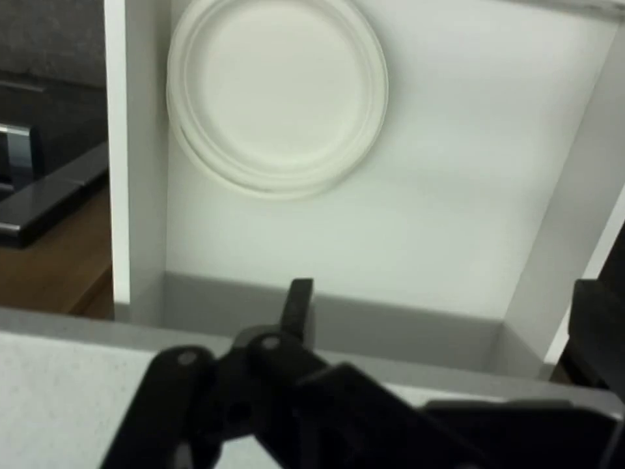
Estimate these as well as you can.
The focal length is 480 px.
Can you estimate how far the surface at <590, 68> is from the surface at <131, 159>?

Roughly 15.2 in.

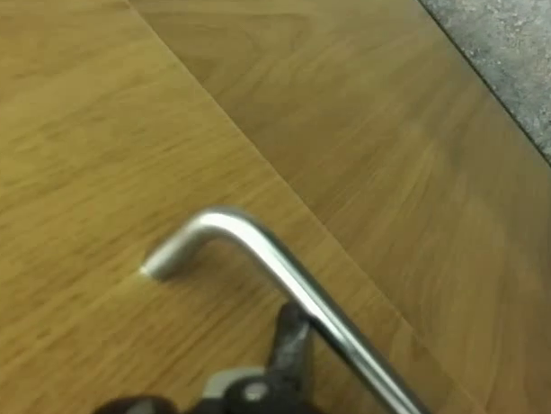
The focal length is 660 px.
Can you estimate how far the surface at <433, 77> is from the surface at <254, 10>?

Roughly 10.2 in.

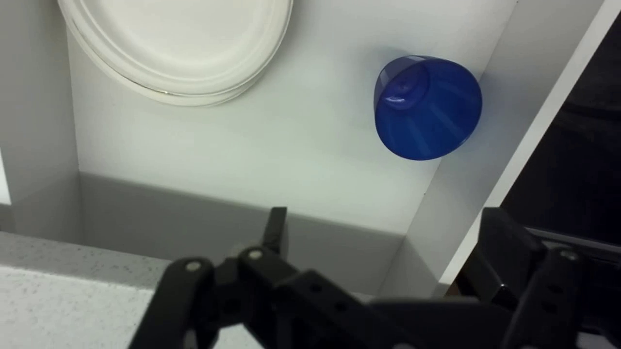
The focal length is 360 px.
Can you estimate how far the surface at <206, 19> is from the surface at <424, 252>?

Roughly 11.5 in.

